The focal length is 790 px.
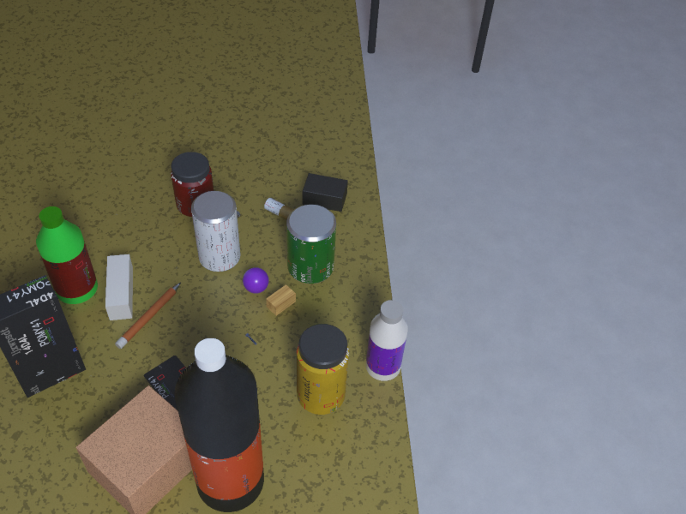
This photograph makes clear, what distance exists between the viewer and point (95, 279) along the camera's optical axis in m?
1.209

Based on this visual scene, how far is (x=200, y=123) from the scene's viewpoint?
1466 millimetres

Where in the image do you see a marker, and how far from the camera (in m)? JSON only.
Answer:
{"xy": [147, 317], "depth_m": 1.177}

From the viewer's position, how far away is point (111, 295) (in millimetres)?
1170

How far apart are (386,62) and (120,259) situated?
182.8 centimetres

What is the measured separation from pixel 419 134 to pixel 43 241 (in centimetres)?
167.9

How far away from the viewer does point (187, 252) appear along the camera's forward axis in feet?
4.175

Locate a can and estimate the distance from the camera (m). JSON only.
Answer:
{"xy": [216, 230], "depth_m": 1.170}

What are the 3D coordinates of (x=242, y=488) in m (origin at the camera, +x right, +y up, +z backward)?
(-0.122, -0.282, -0.965)

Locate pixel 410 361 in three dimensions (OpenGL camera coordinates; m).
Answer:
(0.173, -0.268, -2.046)

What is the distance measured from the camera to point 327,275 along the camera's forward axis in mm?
1239

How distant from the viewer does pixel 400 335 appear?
1.063 m

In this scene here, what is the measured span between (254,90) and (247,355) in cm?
60.0

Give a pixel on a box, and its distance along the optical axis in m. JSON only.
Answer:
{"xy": [37, 337], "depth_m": 1.023}

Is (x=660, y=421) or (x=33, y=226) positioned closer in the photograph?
(x=33, y=226)

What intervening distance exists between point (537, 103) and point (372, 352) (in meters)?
1.862

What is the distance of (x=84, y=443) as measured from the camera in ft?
3.209

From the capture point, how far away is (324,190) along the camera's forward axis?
132.4 cm

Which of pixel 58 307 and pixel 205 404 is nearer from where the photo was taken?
pixel 205 404
